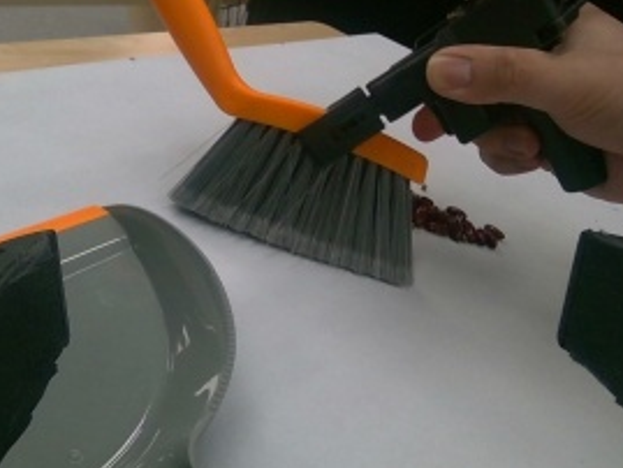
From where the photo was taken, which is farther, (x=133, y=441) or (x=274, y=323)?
(x=274, y=323)

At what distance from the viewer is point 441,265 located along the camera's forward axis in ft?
1.05

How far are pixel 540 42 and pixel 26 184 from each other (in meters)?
0.27

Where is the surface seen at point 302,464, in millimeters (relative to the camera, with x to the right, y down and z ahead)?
(-4, 87, 190)

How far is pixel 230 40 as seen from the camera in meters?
0.57

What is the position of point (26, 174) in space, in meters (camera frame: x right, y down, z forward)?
(-0.164, -0.034, 0.274)

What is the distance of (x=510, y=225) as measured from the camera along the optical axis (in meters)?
0.39

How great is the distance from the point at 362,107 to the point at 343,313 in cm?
10.3

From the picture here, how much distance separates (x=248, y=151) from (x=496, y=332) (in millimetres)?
167

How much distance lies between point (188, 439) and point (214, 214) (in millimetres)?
150

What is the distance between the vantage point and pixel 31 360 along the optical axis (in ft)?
0.24

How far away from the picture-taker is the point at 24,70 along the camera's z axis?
371 millimetres

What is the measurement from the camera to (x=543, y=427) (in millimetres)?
240

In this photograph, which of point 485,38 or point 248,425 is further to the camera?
point 485,38

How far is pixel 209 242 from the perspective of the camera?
0.902ft

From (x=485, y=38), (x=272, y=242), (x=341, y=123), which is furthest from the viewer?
(x=272, y=242)

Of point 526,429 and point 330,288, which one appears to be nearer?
point 526,429

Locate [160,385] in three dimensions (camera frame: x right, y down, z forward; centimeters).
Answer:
(-6.0, 6.1, 19.5)

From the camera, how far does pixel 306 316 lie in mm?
252

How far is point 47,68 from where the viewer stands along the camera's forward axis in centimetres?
38.7

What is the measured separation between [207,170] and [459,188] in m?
0.22

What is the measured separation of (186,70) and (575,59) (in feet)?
1.08

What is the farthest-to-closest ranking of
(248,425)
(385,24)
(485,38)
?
(385,24)
(485,38)
(248,425)
